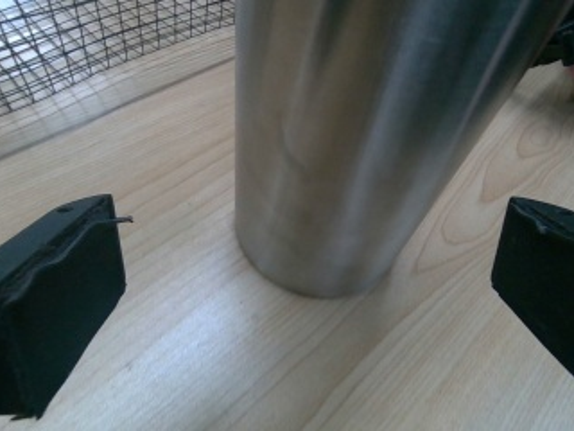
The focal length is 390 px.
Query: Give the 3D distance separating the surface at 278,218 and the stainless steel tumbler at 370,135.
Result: About 2.1 inches
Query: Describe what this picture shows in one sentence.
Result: A shiny metal cylinder stands on a light wood-grain surface between two black gripper fingers, with black wire mesh in the background.
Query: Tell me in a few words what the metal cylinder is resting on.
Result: a light wood-grain surface
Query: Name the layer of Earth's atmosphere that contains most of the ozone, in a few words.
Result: the stratosphere
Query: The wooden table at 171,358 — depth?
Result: About 6.3 inches
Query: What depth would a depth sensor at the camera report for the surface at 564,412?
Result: About 6.5 inches
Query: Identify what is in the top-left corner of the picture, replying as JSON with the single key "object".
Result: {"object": "black wire mesh"}
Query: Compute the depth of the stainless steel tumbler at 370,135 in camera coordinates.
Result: About 4.2 inches
